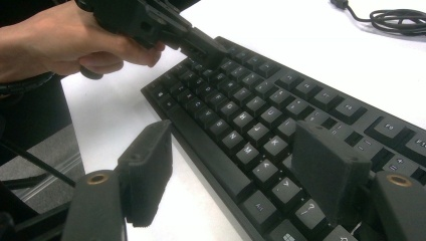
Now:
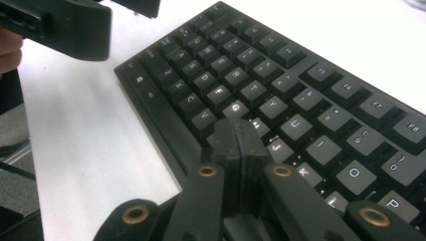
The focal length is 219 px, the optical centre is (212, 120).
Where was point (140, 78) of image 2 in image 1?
[160, 93]
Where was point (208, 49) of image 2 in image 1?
[210, 70]
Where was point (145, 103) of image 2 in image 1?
[165, 110]
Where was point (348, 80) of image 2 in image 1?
[307, 82]
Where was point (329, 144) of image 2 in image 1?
[292, 122]
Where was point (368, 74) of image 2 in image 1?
[328, 79]
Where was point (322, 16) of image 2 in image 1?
[296, 41]
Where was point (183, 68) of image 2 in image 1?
[192, 84]
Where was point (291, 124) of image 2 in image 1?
[268, 113]
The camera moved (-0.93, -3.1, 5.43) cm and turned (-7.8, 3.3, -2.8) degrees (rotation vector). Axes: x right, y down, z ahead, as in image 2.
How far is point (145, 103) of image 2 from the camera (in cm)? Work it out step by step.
In image 1: (165, 110)
Lens distortion: small
Without the rotation = (165, 110) rotated by (7.8, -3.3, 2.8) degrees = (152, 77)
Disparity in y = 77 - 103 = -26 px
Pixels from centre = 77 - 120 = -43 px
Depth = (focal length * move down - pixels from centre * move ahead) / disparity = (219 * (-3.1) - (-43) * 5.43) / (-26) = (-678.9 - (-233.49)) / (-26) = -445.41 / (-26) = 17.1 cm
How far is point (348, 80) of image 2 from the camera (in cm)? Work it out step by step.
In image 1: (307, 82)
Lens distortion: small
Without the rotation = (307, 82) rotated by (7.8, -3.3, 2.8) degrees = (298, 56)
Disparity in x = 298 - 348 = -50 px
Pixels from centre = 298 - 212 = 86 px
Depth = (focal length * move right - pixels from centre * move ahead) / disparity = (219 * (-0.93) - 86 * 5.43) / (-50) = (-203.67 - 466.98) / (-50) = -670.65 / (-50) = 13.4 cm
